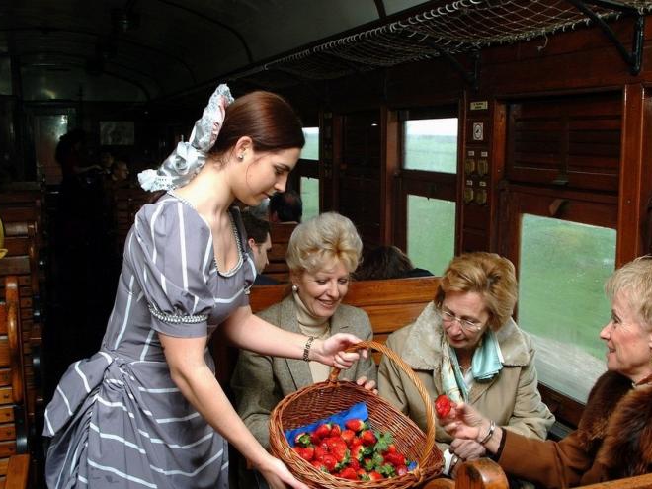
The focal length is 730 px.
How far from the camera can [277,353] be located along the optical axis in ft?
8.00

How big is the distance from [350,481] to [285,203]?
4329 millimetres

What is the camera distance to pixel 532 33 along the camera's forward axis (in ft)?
13.0

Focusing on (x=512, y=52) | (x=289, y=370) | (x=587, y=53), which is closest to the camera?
(x=289, y=370)

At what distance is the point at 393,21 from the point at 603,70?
136cm

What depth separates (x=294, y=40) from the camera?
8.37m

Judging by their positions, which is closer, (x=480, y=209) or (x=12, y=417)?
(x=12, y=417)

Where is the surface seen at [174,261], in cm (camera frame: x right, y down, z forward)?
(-38, 4, 184)

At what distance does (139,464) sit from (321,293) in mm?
1124

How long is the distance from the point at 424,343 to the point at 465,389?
0.24m

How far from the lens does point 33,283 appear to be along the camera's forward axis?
205 inches

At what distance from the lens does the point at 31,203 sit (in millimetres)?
7219

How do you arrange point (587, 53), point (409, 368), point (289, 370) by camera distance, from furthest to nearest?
1. point (587, 53)
2. point (289, 370)
3. point (409, 368)

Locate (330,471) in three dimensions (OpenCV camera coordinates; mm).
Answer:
(13, 678, 2180)

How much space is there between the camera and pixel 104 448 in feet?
6.71

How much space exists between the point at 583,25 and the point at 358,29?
5.88 feet

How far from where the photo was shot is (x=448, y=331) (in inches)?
113

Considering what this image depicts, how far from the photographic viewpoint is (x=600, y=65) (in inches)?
139

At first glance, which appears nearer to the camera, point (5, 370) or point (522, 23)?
point (5, 370)

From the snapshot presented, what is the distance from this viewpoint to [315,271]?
116 inches

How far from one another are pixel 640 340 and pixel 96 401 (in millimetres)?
1544

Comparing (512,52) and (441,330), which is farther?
(512,52)

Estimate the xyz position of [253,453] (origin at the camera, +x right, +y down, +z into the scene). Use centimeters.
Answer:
(-19, 54, 189)
